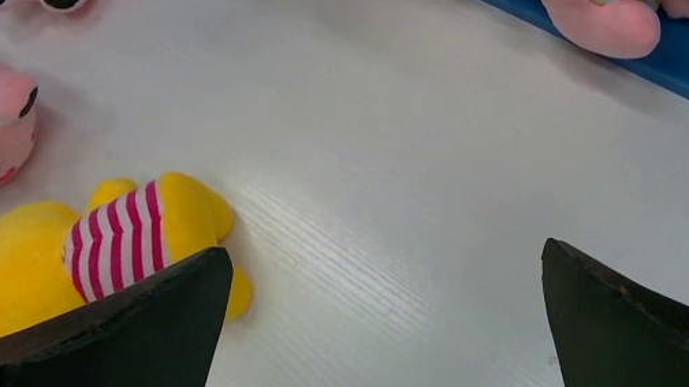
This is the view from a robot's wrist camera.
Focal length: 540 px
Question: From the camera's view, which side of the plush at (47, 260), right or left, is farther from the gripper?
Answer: left

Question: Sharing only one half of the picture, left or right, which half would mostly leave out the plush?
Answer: right

